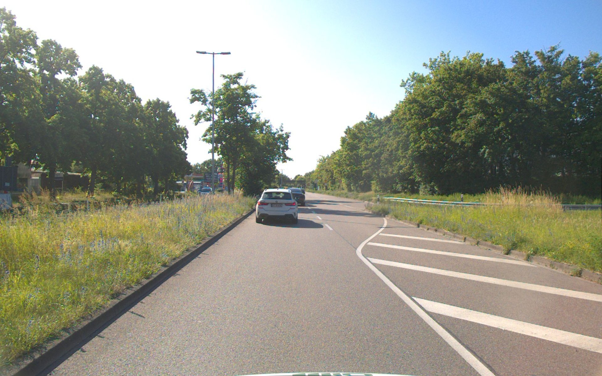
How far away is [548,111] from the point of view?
40.3 metres

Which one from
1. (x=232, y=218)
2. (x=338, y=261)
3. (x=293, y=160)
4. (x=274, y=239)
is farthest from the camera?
(x=293, y=160)

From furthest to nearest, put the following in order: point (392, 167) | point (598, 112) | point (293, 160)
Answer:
1. point (293, 160)
2. point (392, 167)
3. point (598, 112)

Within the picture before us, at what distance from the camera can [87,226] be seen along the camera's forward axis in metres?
11.5

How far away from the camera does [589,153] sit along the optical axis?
130ft

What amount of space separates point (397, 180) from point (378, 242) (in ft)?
164

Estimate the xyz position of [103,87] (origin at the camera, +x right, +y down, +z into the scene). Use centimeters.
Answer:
(-2363, -1086, 5919)

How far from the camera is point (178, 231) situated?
1192 centimetres

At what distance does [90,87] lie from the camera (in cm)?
5897

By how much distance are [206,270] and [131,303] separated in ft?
9.05

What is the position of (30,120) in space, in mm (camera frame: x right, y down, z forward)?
(-21834, -4859, 40083)

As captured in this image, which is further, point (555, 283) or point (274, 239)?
point (274, 239)

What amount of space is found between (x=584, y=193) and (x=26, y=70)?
46944 mm

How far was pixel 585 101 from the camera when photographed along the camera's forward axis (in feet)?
126

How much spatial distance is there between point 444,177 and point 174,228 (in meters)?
42.1

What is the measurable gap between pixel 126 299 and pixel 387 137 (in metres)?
65.3

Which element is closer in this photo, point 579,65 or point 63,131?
point 579,65

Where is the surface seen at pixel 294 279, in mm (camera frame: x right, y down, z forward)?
(-190, 1541, 8633)

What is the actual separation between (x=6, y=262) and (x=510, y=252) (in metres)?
10.7

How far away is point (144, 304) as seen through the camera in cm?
659

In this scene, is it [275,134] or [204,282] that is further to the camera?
[275,134]

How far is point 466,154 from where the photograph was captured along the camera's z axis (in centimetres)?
4711

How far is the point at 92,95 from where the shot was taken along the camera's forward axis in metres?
60.0
